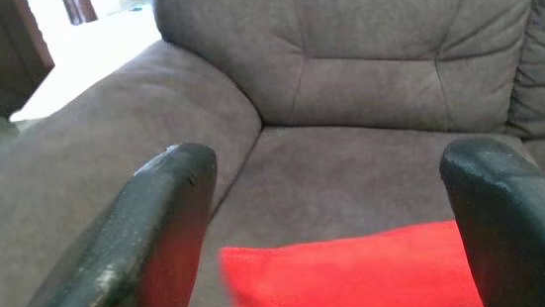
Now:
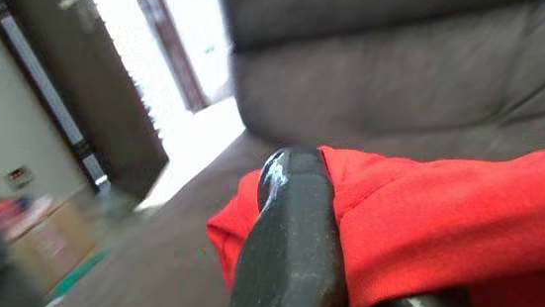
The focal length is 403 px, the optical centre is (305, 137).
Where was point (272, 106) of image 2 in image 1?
[201, 10]
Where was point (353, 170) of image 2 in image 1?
moved
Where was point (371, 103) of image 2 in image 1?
[314, 21]
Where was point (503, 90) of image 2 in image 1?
[447, 26]
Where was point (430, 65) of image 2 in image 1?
out of view
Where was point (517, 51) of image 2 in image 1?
out of view
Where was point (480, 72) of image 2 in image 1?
[428, 4]
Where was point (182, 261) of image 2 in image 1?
[95, 169]
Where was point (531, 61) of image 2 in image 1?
[476, 1]
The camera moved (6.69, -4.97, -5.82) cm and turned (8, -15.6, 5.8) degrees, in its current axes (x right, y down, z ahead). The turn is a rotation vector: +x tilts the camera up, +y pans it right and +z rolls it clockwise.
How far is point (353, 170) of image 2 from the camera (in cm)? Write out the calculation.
Same point in image 1: it moved, so can't triangulate
Depth ~ 8.4 cm
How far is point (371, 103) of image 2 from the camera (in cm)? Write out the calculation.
Same point in image 1: (314, 21)
Lens distortion: small
With the camera's turn undone = (314, 21) rotated by (-8, 15.6, -5.8) degrees = (416, 71)
Disparity in x = 416 - 371 = 45 px
Pixels from centre = 416 - 305 = 111 px
Depth = (focal length * move right - pixels from centre * move ahead) / disparity = (403 * 6.69 - 111 * (-5.82)) / 45 = (2696.07 - (-646.02)) / 45 = 3342.09 / 45 = 74.3 cm
